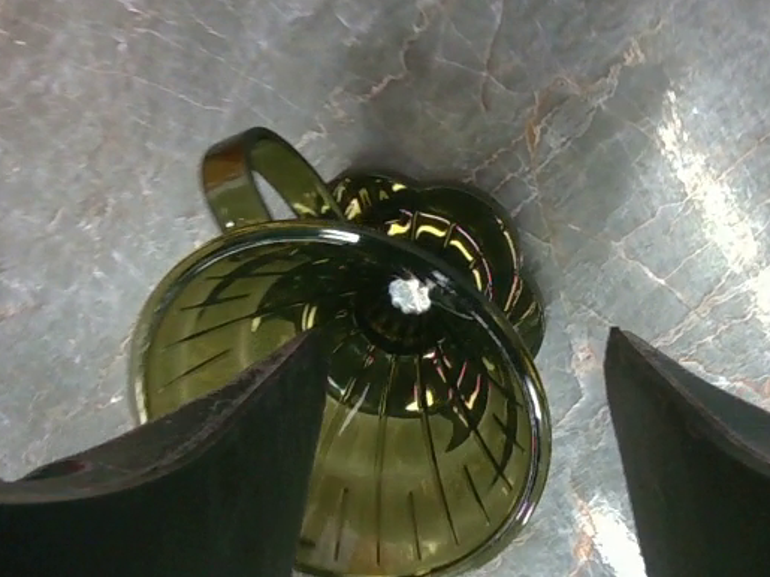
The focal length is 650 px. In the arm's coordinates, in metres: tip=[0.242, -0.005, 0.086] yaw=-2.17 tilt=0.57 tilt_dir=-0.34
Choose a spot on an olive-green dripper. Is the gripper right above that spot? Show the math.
Olive-green dripper: at (461, 426)
Where the gripper would land: (501, 254)
Gap right in the picture: about -0.006 m
Gap up in the picture: about -0.042 m
Picture right, in the arm's axes = (cos(yaw), sin(yaw)) = (cos(-2.17), sin(-2.17)) = (-0.564, -0.826)
Picture up, in the arm's axes = (-sin(yaw), cos(yaw)) = (0.826, -0.564)
Move = gap right * picture right + gap up * picture up = -0.006 * (-0.564, -0.826) + (-0.042) * (0.826, -0.564) = (-0.031, 0.029) m
New position = tip + move = (0.242, -0.005) + (-0.031, 0.029) = (0.211, 0.024) m
Distance to move = sqrt((-0.031)^2 + 0.029^2) = 0.042 m
Lined up (within 0.02 m)? 0.042 >= 0.02, so no
